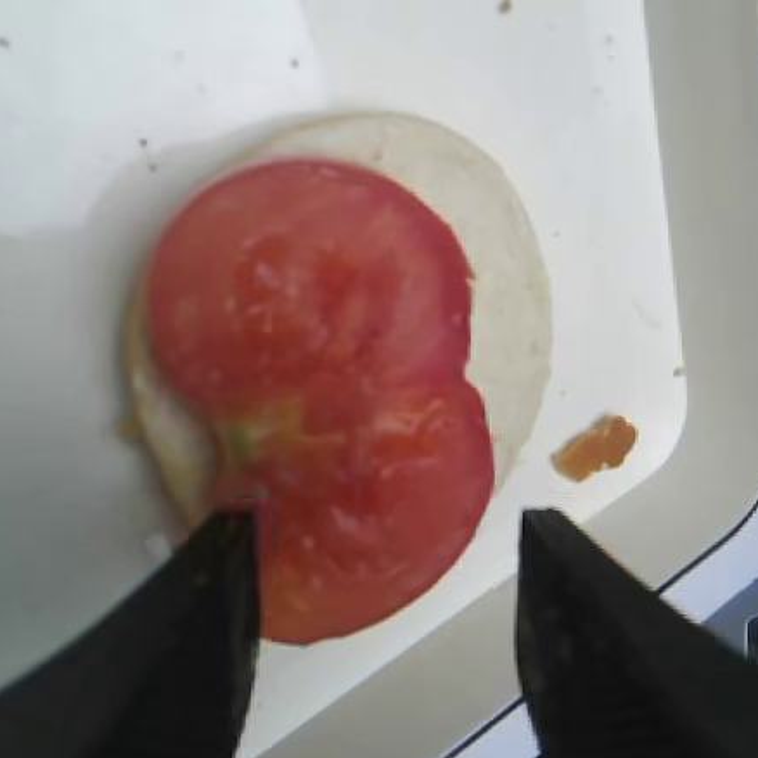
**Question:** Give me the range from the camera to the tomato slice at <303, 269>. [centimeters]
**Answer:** 13

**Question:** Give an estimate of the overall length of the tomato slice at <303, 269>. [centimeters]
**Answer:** 5

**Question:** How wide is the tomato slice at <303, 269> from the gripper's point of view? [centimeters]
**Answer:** 3

